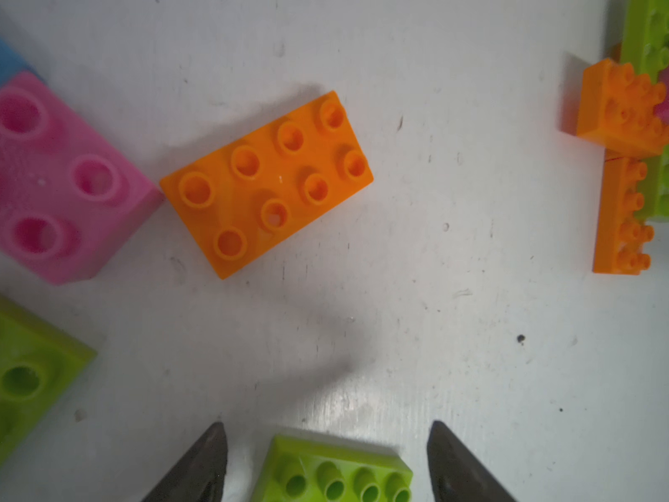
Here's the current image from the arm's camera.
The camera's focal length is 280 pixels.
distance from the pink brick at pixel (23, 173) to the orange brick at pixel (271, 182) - 5.8 cm.
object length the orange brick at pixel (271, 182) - 6.1 cm.
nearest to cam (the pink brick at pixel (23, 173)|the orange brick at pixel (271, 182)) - The pink brick.
